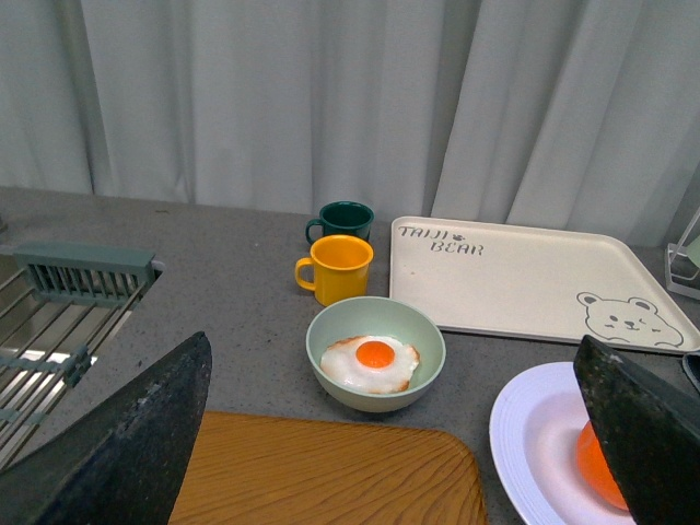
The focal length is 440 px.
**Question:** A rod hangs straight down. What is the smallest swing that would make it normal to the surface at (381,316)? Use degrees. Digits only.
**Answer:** 66

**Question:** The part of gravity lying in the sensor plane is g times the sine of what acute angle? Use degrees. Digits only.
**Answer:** 57

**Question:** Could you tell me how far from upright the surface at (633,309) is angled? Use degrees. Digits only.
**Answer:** 89

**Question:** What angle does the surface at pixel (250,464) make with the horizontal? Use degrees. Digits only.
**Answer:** 1

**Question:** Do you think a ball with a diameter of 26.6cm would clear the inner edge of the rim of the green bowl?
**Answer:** Nope.

